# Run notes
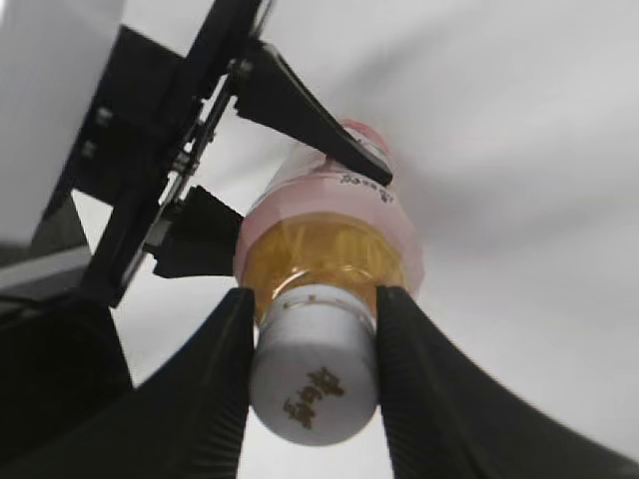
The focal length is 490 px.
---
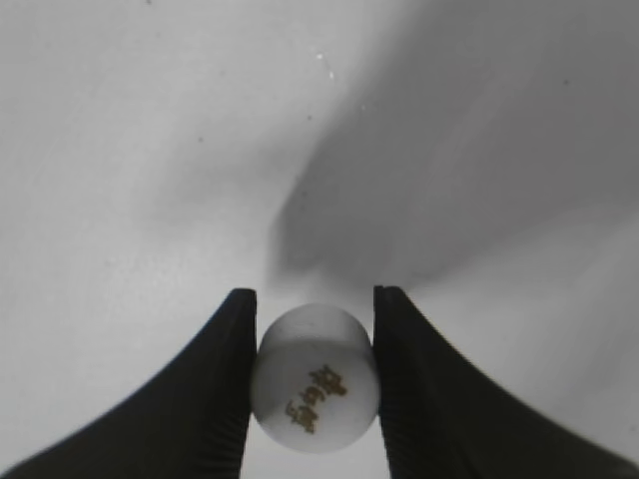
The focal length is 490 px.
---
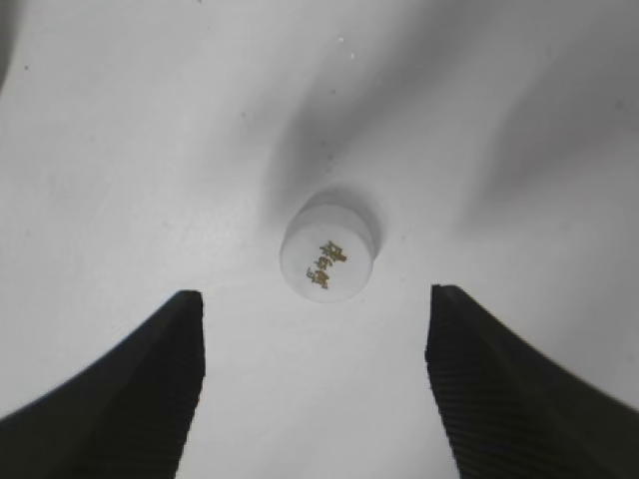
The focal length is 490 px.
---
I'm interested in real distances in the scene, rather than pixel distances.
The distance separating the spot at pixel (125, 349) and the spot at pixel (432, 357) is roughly 6.8 cm.
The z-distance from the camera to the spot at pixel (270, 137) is 14.2 cm.
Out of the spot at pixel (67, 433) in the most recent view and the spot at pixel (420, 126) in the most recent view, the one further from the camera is the spot at pixel (420, 126) in the most recent view.
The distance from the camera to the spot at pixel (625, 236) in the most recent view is 13.6 cm.
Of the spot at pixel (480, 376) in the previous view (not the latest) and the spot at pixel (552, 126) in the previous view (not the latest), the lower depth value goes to the spot at pixel (480, 376) in the previous view (not the latest).
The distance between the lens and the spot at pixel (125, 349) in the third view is 8.9 cm.
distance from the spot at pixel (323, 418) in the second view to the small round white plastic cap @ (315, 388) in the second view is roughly 0.7 cm
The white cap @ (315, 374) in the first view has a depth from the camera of 10.2 cm.
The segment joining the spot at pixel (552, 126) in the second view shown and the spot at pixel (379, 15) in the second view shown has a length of 4.6 cm.
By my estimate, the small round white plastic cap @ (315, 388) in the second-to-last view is 10.4 cm from the camera.
